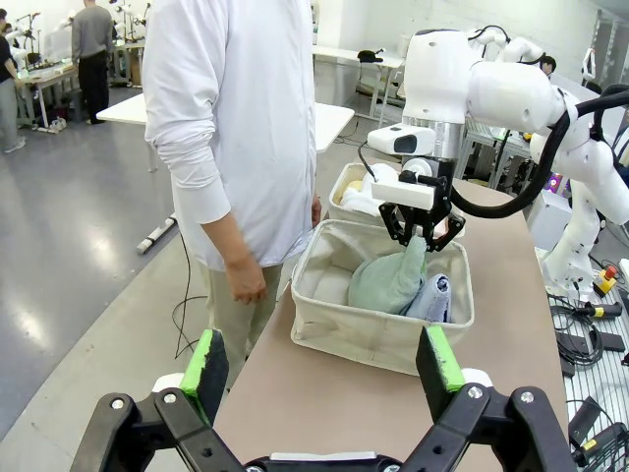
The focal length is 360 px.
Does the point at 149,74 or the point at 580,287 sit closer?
the point at 149,74

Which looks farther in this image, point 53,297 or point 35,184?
point 35,184

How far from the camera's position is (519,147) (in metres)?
2.050

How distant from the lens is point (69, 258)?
1.833 metres

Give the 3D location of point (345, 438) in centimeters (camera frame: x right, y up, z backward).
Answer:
(4.7, -28.9, -46.5)

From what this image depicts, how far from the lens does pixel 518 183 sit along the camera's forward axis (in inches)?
97.94

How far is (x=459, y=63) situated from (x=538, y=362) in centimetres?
57.0

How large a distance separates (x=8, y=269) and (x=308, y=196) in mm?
2147

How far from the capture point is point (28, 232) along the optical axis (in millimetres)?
1966

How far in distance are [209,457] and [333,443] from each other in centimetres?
45.2

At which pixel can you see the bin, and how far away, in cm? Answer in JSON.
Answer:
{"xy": [378, 329], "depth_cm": 50.9}

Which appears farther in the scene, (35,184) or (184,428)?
(35,184)

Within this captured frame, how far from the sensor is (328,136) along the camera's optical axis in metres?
1.318

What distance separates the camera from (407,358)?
21.24 inches

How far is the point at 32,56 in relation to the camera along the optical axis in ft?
10.263

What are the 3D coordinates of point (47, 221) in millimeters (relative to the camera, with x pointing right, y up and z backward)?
(-1931, 135, -2080)

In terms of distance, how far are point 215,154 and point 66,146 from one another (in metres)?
3.432

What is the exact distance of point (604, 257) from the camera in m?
2.407
